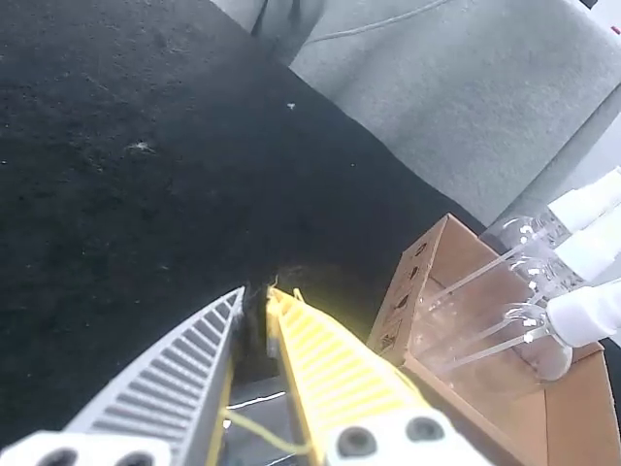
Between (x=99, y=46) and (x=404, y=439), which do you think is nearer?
(x=404, y=439)

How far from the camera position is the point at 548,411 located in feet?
1.075

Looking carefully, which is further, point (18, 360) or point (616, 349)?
point (616, 349)

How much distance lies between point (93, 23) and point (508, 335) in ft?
1.121

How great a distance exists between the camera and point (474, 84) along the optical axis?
50.1 centimetres

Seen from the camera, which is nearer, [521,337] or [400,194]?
[521,337]

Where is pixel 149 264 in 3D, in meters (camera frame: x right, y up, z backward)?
(-0.077, -0.019, -0.228)

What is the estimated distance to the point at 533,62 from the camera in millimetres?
478

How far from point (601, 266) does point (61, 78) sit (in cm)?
32.5

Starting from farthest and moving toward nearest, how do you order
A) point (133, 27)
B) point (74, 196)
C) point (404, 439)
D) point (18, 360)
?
point (133, 27) → point (74, 196) → point (18, 360) → point (404, 439)

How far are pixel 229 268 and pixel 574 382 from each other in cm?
27.2

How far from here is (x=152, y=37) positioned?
34.6 cm

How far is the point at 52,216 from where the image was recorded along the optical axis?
21.6 cm

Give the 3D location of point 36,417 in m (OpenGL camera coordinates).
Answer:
(-0.098, -0.071, -0.166)

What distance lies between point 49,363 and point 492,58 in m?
0.501

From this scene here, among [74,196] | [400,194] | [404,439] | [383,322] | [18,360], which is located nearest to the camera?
[404,439]

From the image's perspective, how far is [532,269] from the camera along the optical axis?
0.827 ft

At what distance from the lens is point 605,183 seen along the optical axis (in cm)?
25.9

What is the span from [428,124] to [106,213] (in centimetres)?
41.4

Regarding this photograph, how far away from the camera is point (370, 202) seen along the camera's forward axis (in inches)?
14.62

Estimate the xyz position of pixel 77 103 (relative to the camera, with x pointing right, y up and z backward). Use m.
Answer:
(-0.133, 0.075, -0.267)

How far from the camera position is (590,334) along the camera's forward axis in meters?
0.199

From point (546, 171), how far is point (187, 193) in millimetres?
437
